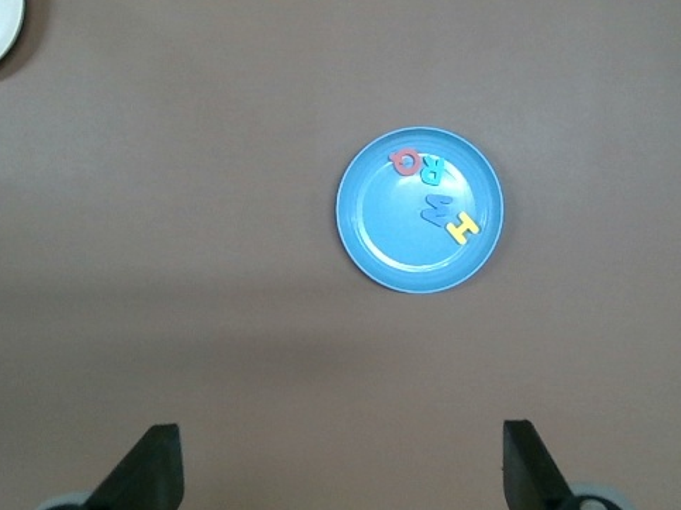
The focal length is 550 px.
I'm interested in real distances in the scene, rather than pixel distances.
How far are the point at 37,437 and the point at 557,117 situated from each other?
775 millimetres

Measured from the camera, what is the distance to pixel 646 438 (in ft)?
2.180

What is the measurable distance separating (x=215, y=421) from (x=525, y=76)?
579 mm

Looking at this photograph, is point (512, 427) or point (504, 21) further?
point (504, 21)

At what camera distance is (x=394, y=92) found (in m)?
0.652

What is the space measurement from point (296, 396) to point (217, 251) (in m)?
0.208

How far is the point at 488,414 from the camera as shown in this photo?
680 mm

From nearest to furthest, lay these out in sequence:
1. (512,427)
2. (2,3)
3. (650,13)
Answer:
(512,427) < (650,13) < (2,3)

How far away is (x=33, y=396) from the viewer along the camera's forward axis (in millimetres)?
736

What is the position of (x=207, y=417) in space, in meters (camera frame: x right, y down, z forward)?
(-0.167, 0.207, 0.716)

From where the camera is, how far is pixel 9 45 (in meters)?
0.668

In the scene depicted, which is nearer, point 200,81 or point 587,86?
point 587,86

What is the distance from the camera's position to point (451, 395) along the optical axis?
68.2cm

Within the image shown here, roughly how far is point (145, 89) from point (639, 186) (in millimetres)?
617

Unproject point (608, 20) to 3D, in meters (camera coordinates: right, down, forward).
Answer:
(0.321, -0.281, 0.617)

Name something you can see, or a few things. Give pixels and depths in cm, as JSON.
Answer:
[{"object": "blue plate", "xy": [385, 243], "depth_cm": 66.3}]

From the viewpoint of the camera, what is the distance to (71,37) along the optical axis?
68.3cm

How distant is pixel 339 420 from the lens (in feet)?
2.295
